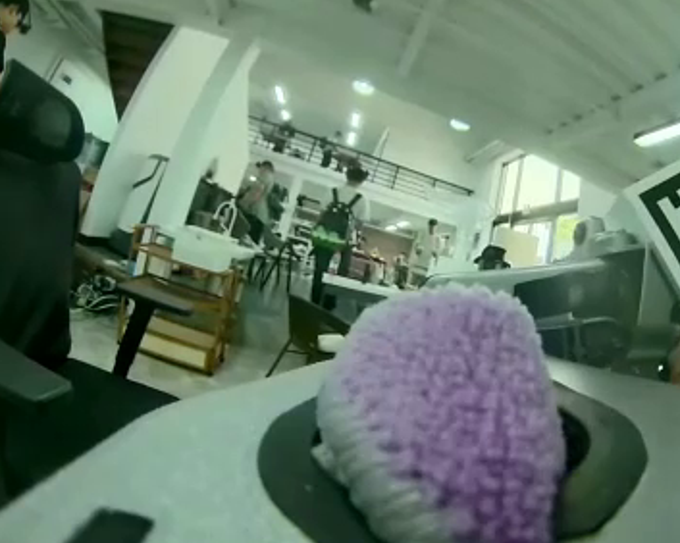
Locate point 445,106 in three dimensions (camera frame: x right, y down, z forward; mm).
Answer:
(1026, -1696, 2550)

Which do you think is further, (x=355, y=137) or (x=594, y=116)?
(x=355, y=137)

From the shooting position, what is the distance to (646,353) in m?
0.10

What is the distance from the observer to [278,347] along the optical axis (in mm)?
2662

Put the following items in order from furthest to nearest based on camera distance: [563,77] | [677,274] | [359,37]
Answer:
[359,37]
[563,77]
[677,274]

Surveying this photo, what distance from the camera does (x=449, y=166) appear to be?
477.0 cm

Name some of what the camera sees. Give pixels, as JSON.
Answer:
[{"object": "cloth", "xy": [444, 449]}]

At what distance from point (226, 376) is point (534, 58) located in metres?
3.39

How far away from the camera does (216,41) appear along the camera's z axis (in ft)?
9.60

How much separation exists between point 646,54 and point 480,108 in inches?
69.19

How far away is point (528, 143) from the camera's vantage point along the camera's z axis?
2.63 metres

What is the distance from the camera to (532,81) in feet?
6.23

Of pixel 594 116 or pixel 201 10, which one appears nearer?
pixel 594 116

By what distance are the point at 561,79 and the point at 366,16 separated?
6.168 ft

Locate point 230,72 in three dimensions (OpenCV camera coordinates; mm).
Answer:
(-1128, -1733, 2361)

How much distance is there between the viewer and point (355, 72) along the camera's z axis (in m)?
2.43

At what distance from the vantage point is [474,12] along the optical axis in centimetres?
144.8

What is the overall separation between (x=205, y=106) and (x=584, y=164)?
438.0 cm
